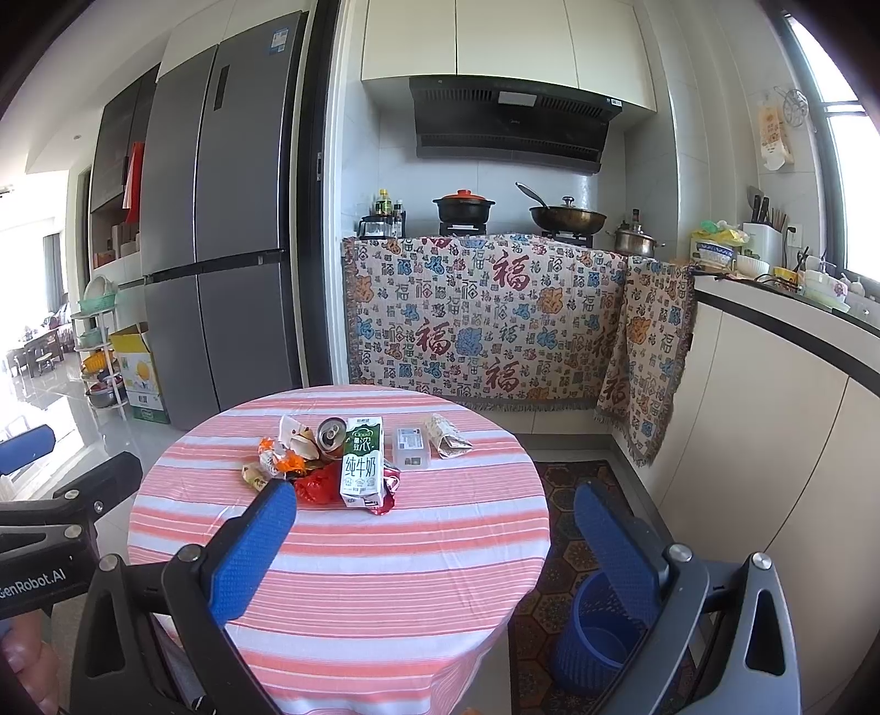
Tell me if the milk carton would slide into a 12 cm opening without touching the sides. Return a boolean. true
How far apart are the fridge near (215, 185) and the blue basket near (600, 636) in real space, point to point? Best guess: 183.1 cm.
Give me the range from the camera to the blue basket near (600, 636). About 54.1 cm.
